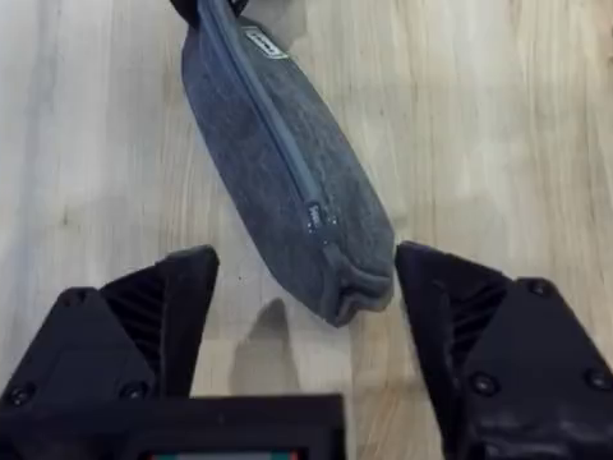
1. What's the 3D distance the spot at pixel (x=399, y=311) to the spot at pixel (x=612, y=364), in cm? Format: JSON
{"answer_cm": 13.7}
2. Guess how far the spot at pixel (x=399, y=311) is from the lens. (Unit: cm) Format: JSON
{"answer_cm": 31.9}
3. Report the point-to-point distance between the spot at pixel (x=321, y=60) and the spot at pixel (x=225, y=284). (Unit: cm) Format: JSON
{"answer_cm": 18.6}
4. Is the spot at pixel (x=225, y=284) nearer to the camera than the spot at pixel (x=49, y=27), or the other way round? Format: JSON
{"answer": "spot at pixel (x=225, y=284)"}
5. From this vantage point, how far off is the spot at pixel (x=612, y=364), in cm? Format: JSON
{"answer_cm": 30.0}
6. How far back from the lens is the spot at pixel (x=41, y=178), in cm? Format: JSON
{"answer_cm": 36.4}
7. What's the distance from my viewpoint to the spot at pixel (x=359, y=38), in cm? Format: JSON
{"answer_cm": 36.1}
